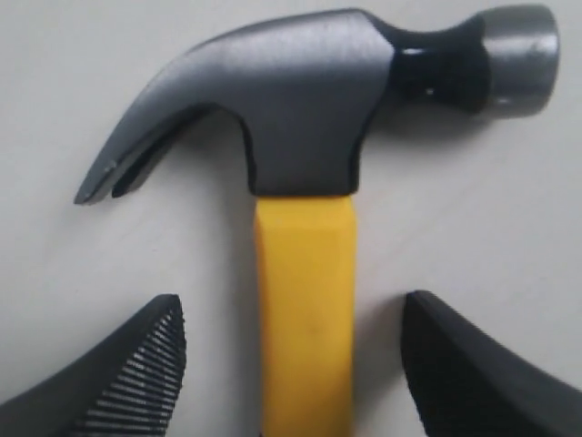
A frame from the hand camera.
Looking through the camera, pixel (30,263) is about 144mm away.
The depth of pixel (391,191) is 119mm.
Depth-wise, of pixel (378,298) and pixel (269,188), the nearer is pixel (269,188).
In this image, the depth of pixel (396,338) is roughly 126mm.
As the crow flies, pixel (30,263) to pixel (269,188) is 92mm.
From pixel (396,338) to pixel (330,368) it is 26mm.
